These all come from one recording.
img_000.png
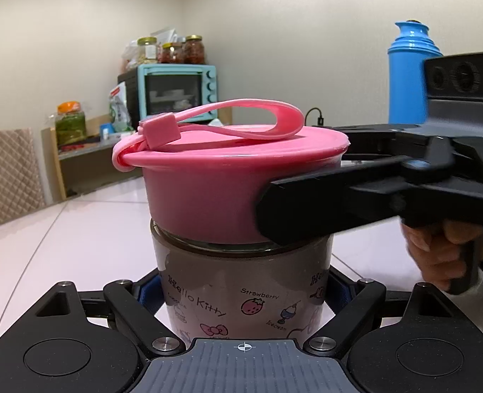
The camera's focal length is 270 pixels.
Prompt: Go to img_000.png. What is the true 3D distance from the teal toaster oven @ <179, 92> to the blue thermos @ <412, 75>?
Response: approx. 1068 mm

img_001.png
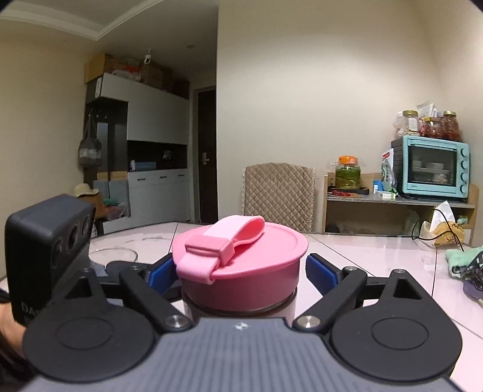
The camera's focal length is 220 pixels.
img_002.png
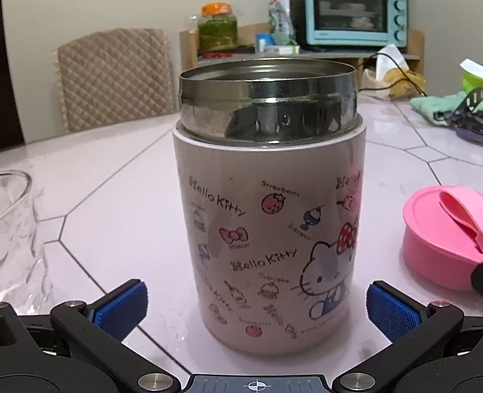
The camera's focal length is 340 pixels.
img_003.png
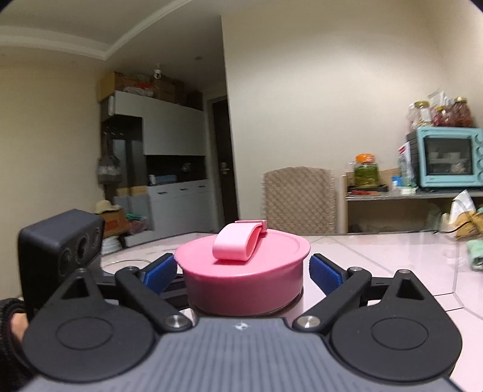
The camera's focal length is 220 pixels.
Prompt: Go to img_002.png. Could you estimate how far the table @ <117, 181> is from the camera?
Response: approx. 365 mm

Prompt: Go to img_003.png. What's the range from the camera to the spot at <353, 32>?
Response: approx. 1019 mm

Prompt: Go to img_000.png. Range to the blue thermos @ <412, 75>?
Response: approx. 388 mm

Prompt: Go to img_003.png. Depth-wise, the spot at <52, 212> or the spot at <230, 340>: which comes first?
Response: the spot at <230, 340>

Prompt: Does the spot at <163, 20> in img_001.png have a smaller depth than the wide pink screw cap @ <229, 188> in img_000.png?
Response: no

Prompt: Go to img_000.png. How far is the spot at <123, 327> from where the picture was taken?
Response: approx. 75 mm

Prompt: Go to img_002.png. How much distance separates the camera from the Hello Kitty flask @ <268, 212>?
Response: approx. 122 mm

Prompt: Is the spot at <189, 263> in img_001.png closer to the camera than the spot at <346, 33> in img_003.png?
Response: yes

